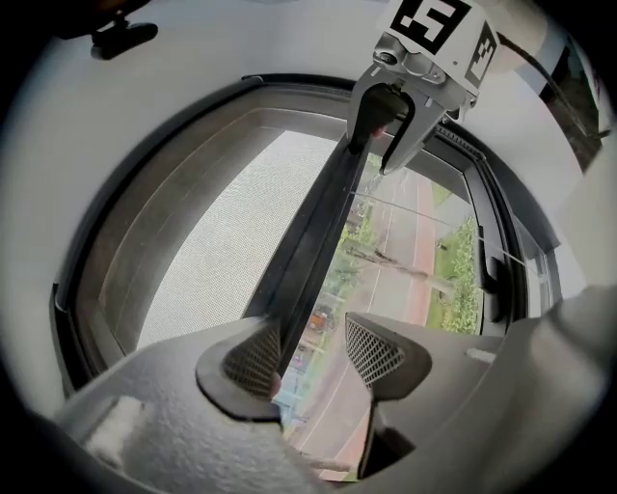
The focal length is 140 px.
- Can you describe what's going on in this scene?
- A wide fisheye view shows a dark-framed window in a pale wall, with a road and greenery visible outside. Dark gripper jaws with textured pads reach in from the bottom, and another grey gripper is near the top. A pale textured panel fills the left part of the window.
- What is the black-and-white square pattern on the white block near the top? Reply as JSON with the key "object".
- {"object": "fiducial marker"}
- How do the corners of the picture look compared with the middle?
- Black and heavily vignetted
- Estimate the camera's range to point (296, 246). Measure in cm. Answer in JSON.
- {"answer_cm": 10.6}
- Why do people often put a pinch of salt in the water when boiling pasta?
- It seasons the pasta as it cooks, giving it more flavour.
